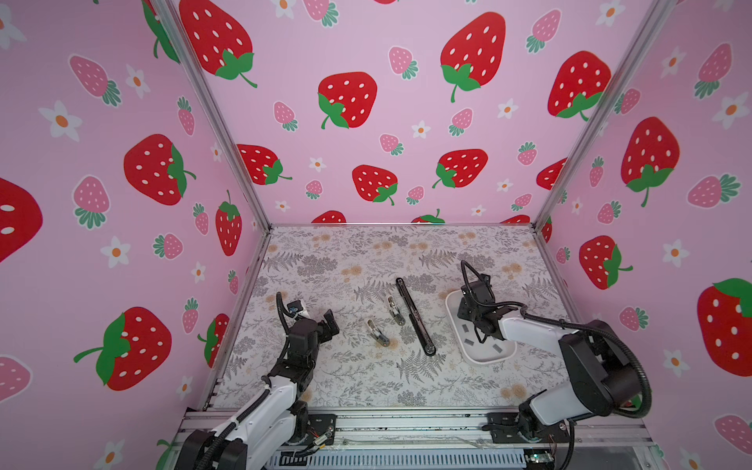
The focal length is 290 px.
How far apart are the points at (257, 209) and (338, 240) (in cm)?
35.0
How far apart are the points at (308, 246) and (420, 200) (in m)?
0.500
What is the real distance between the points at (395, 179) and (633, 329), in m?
0.875
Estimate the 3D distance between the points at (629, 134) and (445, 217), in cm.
64.7
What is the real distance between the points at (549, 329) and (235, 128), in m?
1.056
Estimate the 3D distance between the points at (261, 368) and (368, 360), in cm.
32.3
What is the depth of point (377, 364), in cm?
87.0
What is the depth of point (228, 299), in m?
1.013
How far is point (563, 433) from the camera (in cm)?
75.2
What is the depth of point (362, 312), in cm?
98.0
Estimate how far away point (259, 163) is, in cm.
103.5
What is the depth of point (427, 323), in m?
0.951
